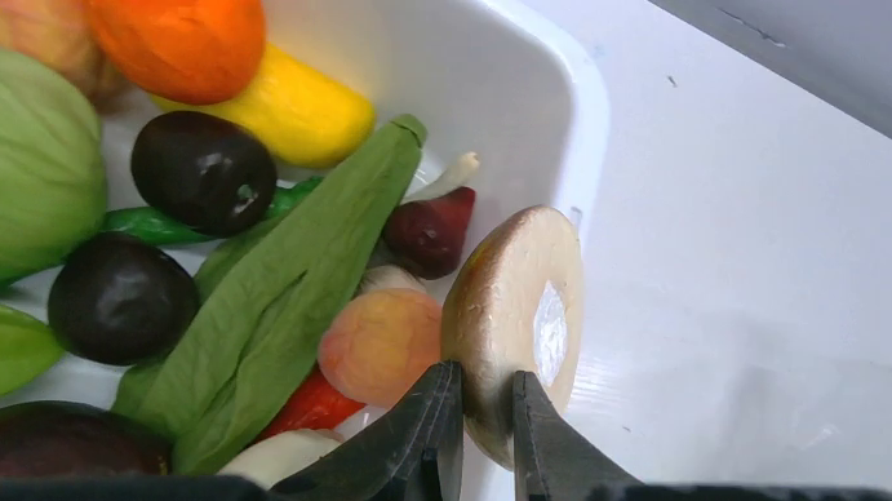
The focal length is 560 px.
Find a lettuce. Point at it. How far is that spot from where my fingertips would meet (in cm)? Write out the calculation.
Where the fingertips would meet: pixel (488, 378), depth ≈ 14.9 cm
Lettuce: pixel (29, 173), depth ≈ 21.8 cm
Ahead = object depth - fingertip depth = 21.8 - 14.9 = 6.9 cm
Right of the fingertips ≈ -18.3 cm
Down from the fingertips ≈ -7.3 cm
Total distance = sqrt(ahead^2 + right^2 + down^2) = sqrt(6.9^2 + (-18.3)^2 + (-7.3)^2) = 20.9 cm
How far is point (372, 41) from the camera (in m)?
0.301
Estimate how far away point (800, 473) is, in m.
0.544
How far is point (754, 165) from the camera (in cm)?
56.8
